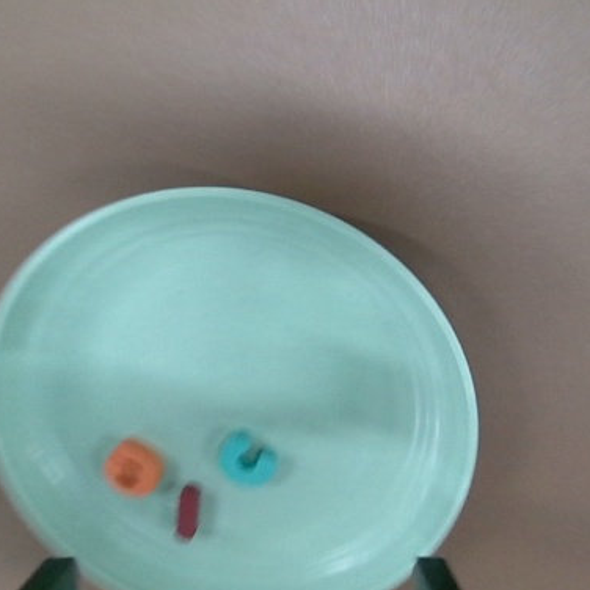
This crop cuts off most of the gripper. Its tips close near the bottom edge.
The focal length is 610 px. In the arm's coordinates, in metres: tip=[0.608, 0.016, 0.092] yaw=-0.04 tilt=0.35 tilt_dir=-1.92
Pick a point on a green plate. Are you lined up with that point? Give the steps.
Green plate: pixel (234, 338)
Going straight down, the gripper lands at: (285, 399)
Error right in the picture ≈ -0.020 m
Error up in the picture ≈ 0.026 m
Picture right, in the arm's axes = (cos(yaw), sin(yaw)) = (cos(-0.04), sin(-0.04)) = (0.999, -0.040)
Picture up, in the arm's axes = (-sin(yaw), cos(yaw)) = (0.040, 0.999)
Move = error right * picture right + error up * picture up = -0.020 * (0.999, -0.040) + 0.026 * (0.040, 0.999) = (-0.019, 0.027) m
Goal = tip + move = (0.608, 0.016) + (-0.019, 0.027) = (0.589, 0.043) m
Distance to move = sqrt((-0.019)^2 + 0.027^2) = 0.033 m
Lined up (within 0.02 m)? 0.033 >= 0.02, so no
